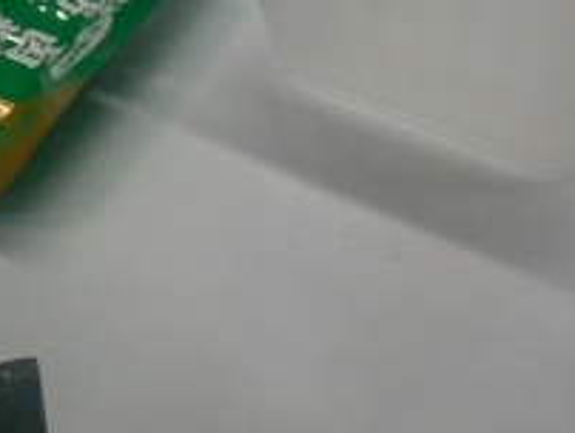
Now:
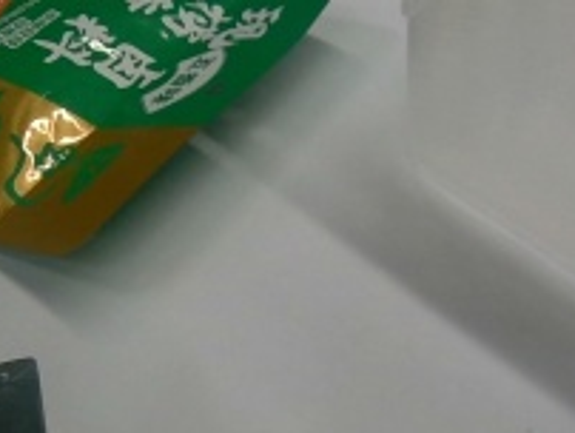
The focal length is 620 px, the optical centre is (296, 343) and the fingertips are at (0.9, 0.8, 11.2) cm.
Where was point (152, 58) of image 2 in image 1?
[54, 37]
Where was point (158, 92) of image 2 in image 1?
[61, 62]
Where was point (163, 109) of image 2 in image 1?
[65, 74]
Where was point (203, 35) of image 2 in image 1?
[95, 9]
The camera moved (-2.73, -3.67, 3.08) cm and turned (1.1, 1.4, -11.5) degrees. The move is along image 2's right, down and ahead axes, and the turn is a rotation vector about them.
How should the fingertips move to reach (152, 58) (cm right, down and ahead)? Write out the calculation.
Match in image 1: (54, 37)
Lens distortion: small
Without the rotation = (54, 37) rotated by (-1.1, -1.4, 11.5) degrees = (104, 6)
Shift in y = 6 - 58 = -52 px
Pixels from centre = 6 - 343 = -337 px
Depth = (focal length · move down - pixels from centre · move ahead) / shift = (620 · (-3.67) - (-337) · 3.08) / (-52) = (-2275.4 - (-1037.96)) / (-52) = -1237.44 / (-52) = 23.8 cm
Right of the camera = (x - centre x) · depth / focal length = (152 - 296) · 23.8 / 620 = -5.5 cm
Down from the camera = (y - centre y) · depth / focal length = (58 - 343) · 23.8 / 620 = -10.9 cm
From the fingertips = (right, down, depth) - fingertips = (-5.5, -10.9, 23.8) - (0.9, 0.8, 11.2) = (-6.4, -11.7, 12.6) cm
Between the fingers? no
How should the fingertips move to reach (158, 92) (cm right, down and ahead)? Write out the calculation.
Match in image 1: (61, 62)
Lens distortion: small
Without the rotation = (61, 62) rotated by (-1.1, -1.4, 11.5) degrees = (106, 31)
Shift in y = 31 - 92 = -61 px
Pixels from centre = 31 - 343 = -312 px
Depth = (focal length · move down - pixels from centre · move ahead) / shift = (620 · (-3.67) - (-312) · 3.08) / (-61) = (-2275.4 - (-960.96)) / (-61) = -1314.44 / (-61) = 21.5 cm
Right of the camera = (x - centre x) · depth / focal length = (158 - 296) · 21.5 / 620 = -4.8 cm
Down from the camera = (y - centre y) · depth / focal length = (92 - 343) · 21.5 / 620 = -8.7 cm
From the fingertips = (right, down, depth) - fingertips = (-4.8, -8.7, 21.5) - (0.9, 0.8, 11.2) = (-5.7, -9.5, 10.3) cm
Between the fingers? no
